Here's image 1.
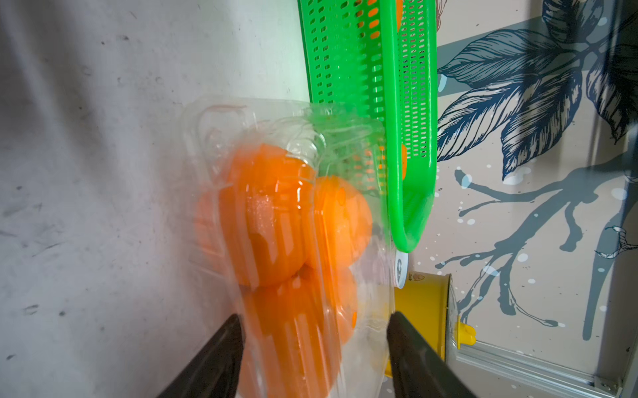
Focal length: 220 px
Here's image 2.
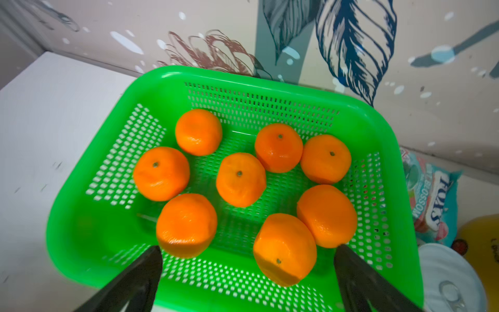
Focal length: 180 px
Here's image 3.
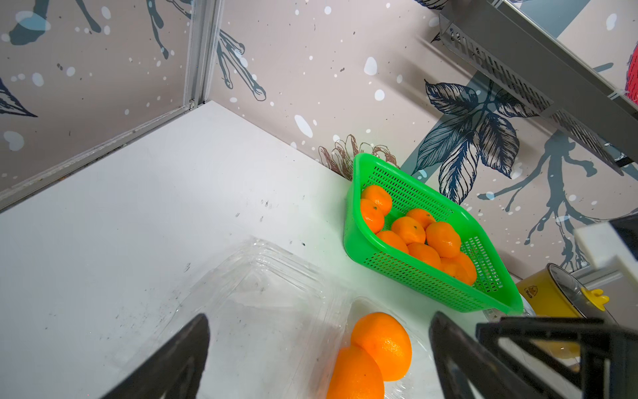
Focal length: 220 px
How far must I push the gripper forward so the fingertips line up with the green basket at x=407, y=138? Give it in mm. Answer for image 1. 331 millimeters.
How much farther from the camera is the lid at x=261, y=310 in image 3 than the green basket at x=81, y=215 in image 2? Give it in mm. 99 millimeters.
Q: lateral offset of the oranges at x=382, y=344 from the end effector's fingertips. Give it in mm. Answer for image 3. 78 millimeters to the right.
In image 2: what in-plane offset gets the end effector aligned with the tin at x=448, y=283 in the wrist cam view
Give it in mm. 222 millimeters to the right, 119 millimeters down.
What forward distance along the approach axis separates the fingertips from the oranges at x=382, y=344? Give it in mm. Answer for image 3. 99 millimeters.
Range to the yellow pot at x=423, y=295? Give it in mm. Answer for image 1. 359 millimeters.
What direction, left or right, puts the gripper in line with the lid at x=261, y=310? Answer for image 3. Left.
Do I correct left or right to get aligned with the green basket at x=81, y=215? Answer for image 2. Left.
